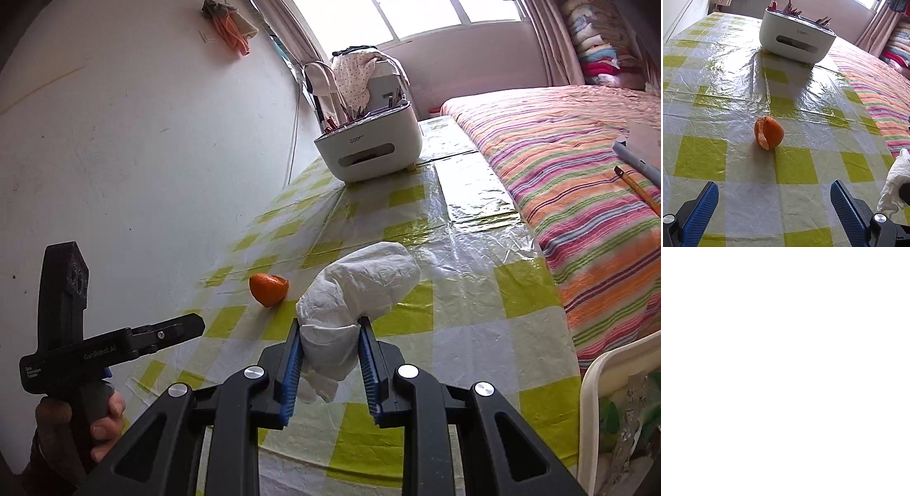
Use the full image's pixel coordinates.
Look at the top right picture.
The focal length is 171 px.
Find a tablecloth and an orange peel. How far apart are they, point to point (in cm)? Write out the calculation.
Tablecloth: at (707, 91), depth ≈ 25.4 cm
Orange peel: at (768, 136), depth ≈ 19.6 cm
Gap across the image ≈ 12.6 cm
Depth gap = 25.4 - 19.6 = 5.8 cm
Total distance = √(gap across the image² + depth gap²) = √(12.6² + 5.8²) = 13.9 cm
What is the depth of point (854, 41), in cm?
231.7
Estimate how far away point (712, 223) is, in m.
0.14
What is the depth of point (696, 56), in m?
0.32
